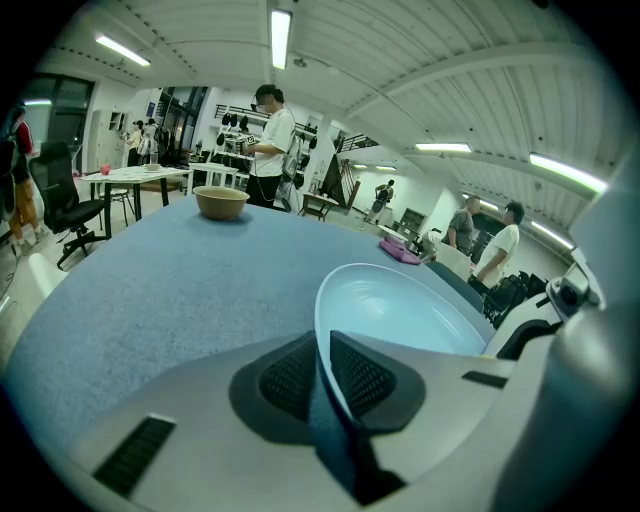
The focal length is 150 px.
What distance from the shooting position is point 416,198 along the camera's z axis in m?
3.85

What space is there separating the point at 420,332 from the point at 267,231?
30.5 centimetres

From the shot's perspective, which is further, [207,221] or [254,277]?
[207,221]

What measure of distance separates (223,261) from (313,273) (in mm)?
122

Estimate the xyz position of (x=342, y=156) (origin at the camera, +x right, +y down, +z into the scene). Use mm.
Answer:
(815, -3458, 4648)

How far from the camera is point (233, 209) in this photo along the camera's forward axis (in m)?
0.26

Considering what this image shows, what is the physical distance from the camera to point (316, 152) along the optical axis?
9.474ft

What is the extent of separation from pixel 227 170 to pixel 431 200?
4.81 metres

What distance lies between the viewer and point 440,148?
1.91 metres

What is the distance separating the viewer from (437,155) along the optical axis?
93.14 inches

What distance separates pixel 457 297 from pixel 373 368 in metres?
0.48

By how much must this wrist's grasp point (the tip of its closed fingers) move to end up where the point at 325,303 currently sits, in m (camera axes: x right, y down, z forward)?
(-0.002, -0.006, 0.036)

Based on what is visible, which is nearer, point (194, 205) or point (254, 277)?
point (254, 277)

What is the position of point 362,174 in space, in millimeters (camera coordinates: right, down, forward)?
(1656, -3107, 5216)

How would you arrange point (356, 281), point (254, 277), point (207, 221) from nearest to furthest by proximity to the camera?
point (254, 277), point (356, 281), point (207, 221)

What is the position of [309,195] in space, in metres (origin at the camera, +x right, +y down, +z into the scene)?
(-0.170, -1.083, 2.584)

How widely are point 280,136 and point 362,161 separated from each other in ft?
15.12

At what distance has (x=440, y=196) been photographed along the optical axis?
3.31m

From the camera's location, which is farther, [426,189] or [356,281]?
[426,189]

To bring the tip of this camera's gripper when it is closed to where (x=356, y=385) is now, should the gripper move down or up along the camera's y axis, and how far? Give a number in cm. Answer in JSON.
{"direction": "down", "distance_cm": 2.3}

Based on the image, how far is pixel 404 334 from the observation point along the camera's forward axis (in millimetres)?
154

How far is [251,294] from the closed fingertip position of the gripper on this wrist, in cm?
8.5

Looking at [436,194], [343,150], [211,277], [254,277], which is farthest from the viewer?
[343,150]

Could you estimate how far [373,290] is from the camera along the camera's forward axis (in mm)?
209

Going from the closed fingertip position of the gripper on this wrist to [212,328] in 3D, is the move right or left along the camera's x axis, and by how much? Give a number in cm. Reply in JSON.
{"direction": "left", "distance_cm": 9.2}

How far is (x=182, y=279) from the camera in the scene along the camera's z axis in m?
0.12

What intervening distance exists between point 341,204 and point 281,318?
520.7 cm
